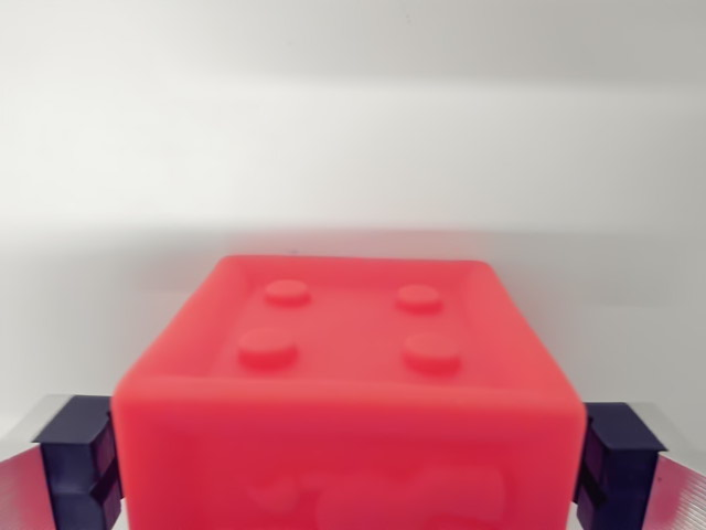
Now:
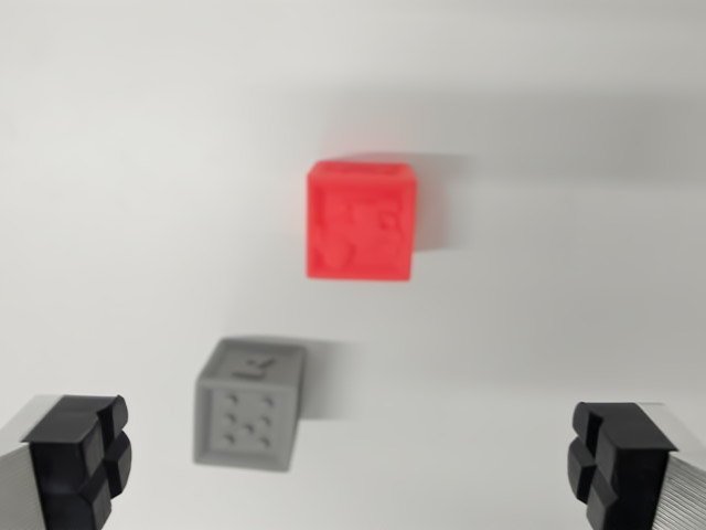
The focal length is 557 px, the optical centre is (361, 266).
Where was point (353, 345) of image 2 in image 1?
out of view
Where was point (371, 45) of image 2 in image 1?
out of view
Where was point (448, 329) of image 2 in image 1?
out of view
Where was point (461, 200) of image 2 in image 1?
[628, 355]
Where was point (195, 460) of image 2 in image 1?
out of view
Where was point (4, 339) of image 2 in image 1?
out of view
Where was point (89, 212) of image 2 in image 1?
out of view
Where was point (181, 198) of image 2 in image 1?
out of view
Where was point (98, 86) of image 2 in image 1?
out of view
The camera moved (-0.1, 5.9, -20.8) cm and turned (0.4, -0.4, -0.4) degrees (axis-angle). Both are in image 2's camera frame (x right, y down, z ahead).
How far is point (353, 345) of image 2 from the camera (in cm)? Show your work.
In image 1: out of view, so can't triangulate
Estimated depth: about 35.3 cm
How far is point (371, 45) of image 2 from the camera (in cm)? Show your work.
In image 1: out of view, so can't triangulate
Estimated depth: about 30.4 cm
